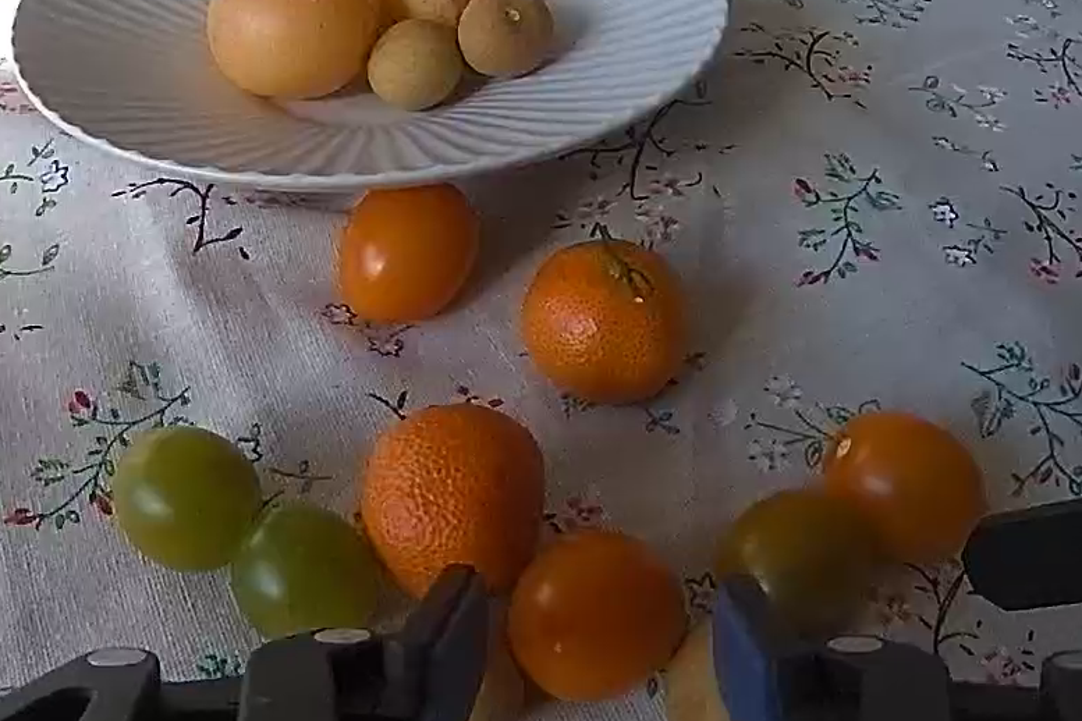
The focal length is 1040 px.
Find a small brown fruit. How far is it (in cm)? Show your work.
Position in the image: (502, 28)
Edges: (458, 30), (553, 30)
Size in pixels = 553 − 458 = 95 px
True size ≈ 2.7 cm
Depth = focal length × true size / size in pixels = 1040 × 2.7 / 95 = 29.6 cm
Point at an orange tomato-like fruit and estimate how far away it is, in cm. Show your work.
Position in the image: (595, 618)
Edges: (529, 679), (654, 554)
Size in pixels = √((654 − 529)² + (679 − 554)²) = 177 px
True size ≈ 3.0 cm
Depth = focal length × true size / size in pixels = 1040 × 3.0 / 177 = 17.6 cm
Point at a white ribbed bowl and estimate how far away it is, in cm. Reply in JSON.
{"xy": [107, 34], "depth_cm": 26.8}
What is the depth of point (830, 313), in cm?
25.7
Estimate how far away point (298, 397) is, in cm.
22.3
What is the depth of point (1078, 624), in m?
0.203
